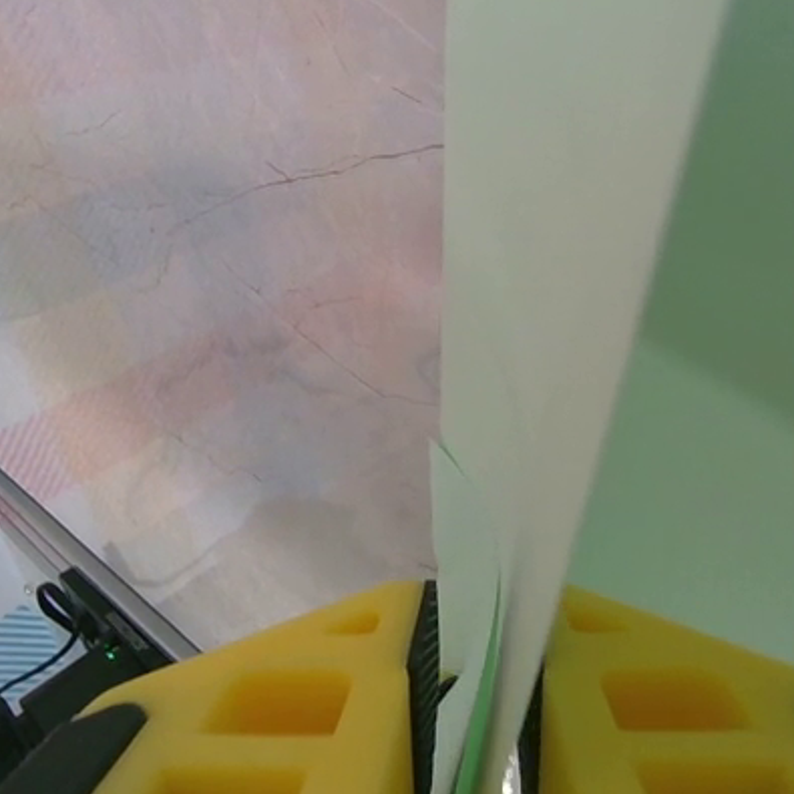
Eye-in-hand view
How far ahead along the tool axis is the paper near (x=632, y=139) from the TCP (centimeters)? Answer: 3.8
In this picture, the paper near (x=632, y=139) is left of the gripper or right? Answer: right
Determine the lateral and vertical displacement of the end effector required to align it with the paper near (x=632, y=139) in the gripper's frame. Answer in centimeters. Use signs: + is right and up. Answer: 2.1, 4.8
